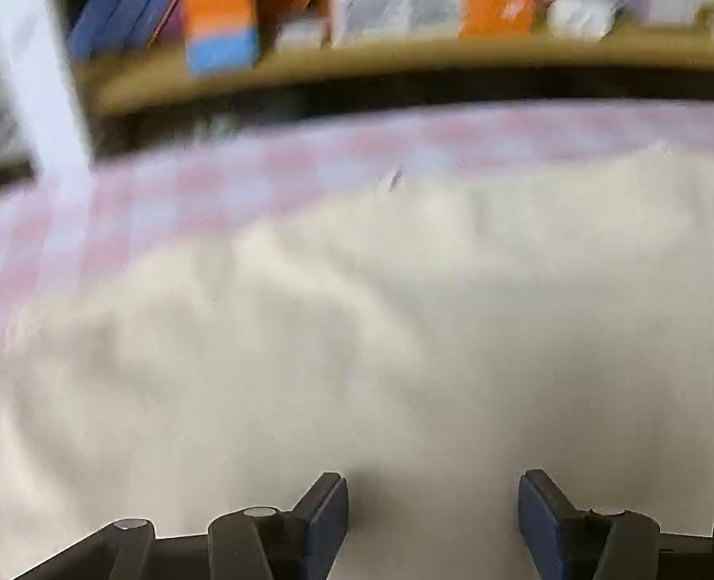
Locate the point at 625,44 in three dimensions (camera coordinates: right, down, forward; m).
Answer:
(0.194, -0.189, 0.386)

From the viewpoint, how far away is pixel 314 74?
0.363m

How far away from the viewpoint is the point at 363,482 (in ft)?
0.573

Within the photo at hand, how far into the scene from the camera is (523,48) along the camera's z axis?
0.375 metres

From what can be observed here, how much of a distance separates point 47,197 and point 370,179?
197 mm

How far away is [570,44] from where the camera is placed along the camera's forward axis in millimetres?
379

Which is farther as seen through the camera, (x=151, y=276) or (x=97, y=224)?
(x=97, y=224)

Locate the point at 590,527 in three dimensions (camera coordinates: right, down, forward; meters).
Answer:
(0.044, 0.045, 0.099)

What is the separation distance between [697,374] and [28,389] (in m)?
0.253

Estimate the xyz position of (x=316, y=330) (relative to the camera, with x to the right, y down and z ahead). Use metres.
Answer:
(-0.016, 0.015, 0.224)

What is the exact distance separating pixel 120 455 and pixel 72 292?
0.104 m

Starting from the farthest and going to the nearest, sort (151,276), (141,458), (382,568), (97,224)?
(97,224) > (151,276) > (141,458) > (382,568)

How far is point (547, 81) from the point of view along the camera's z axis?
1.343ft

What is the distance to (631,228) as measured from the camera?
25.7 cm

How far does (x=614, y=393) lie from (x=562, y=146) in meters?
0.183

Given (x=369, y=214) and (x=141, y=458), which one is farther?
(x=369, y=214)

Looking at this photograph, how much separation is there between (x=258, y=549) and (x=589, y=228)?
8.71 inches

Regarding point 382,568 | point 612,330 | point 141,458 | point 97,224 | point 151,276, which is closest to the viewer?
point 382,568

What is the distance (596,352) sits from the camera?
0.679 ft

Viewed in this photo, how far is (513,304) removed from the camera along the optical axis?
22.8cm

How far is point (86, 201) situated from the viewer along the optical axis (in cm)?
31.4

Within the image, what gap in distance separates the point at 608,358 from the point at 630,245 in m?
0.072

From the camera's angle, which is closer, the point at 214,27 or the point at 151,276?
the point at 151,276
